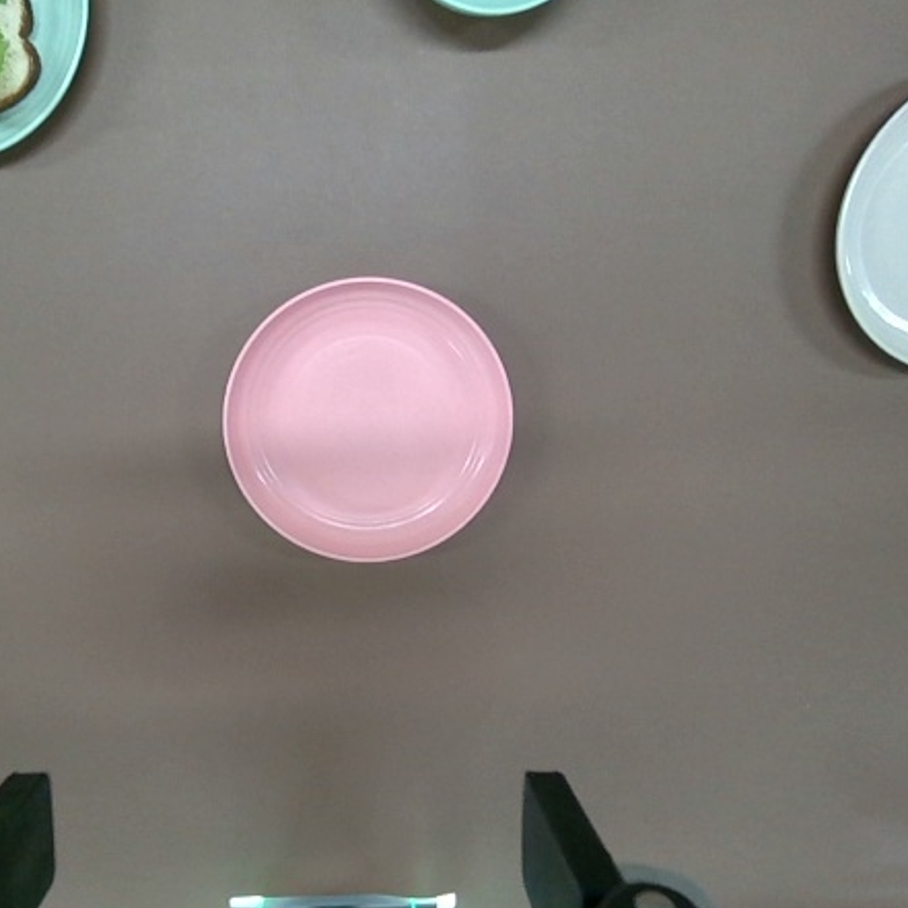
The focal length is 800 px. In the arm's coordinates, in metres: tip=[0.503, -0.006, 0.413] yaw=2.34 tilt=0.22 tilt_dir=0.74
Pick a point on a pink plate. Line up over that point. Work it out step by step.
Pink plate: pixel (367, 402)
Going straight down, the gripper lands at: (328, 397)
Error right in the picture ~ 0.027 m
Error up in the picture ~ -0.004 m
Picture right, in the arm's axes = (cos(yaw), sin(yaw)) = (cos(2.34), sin(2.34)) = (-0.696, 0.718)
Picture up, in the arm's axes = (-sin(yaw), cos(yaw)) = (-0.718, -0.696)
Move = error right * picture right + error up * picture up = 0.027 * (-0.696, 0.718) + (-0.004) * (-0.718, -0.696) = (-0.016, 0.022) m
Target = tip + move = (0.503, -0.006) + (-0.016, 0.022) = (0.487, 0.016) m
Length of the move = sqrt((-0.016)**2 + 0.022**2) = 0.027 m
Lined up before the move (within 0.02 m)? 0.027 >= 0.02, so no
